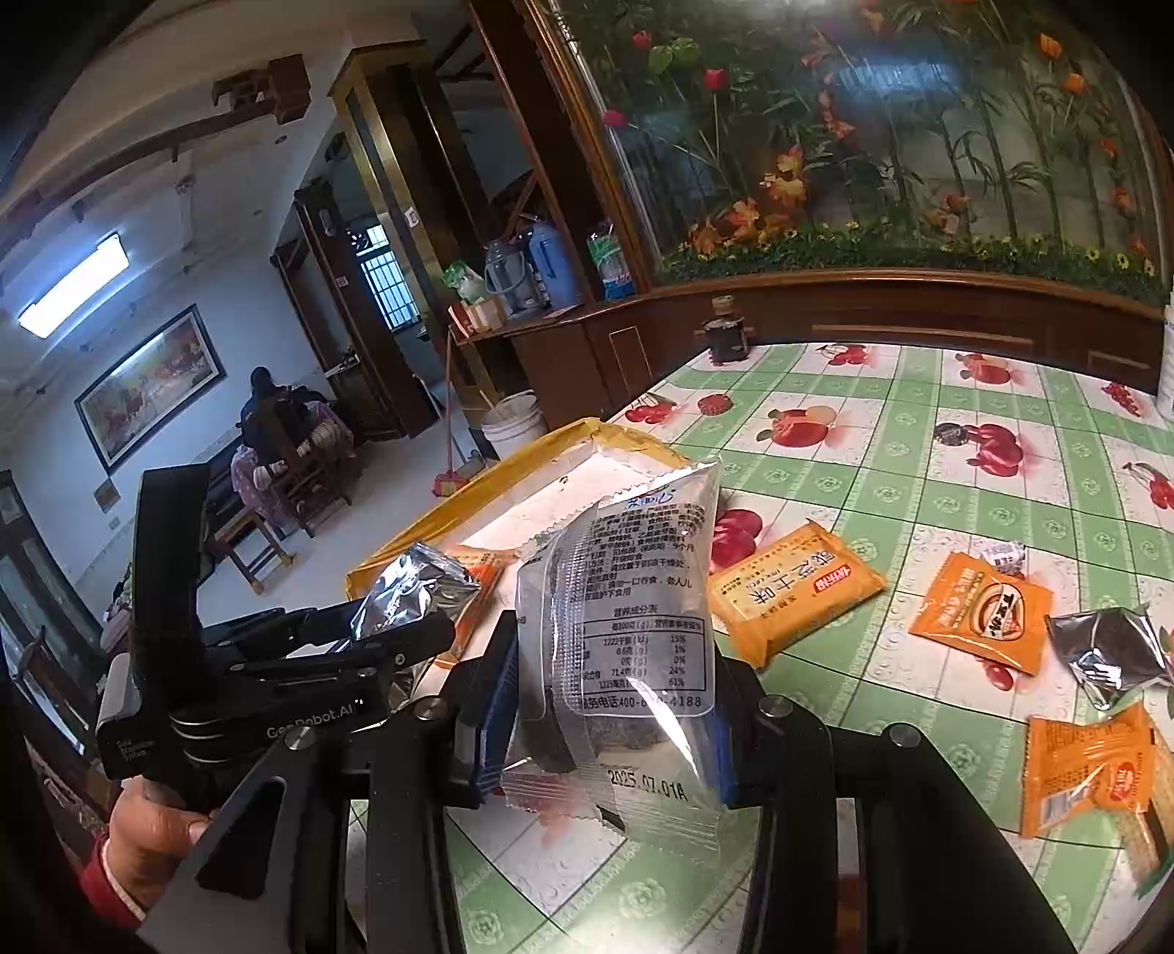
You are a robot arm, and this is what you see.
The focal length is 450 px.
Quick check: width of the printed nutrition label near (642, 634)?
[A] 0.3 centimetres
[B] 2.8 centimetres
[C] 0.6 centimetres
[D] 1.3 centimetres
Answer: B
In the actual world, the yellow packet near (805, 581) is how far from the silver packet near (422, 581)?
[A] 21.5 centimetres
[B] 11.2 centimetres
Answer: A
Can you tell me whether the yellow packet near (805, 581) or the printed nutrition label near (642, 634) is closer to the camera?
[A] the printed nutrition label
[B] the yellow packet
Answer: A
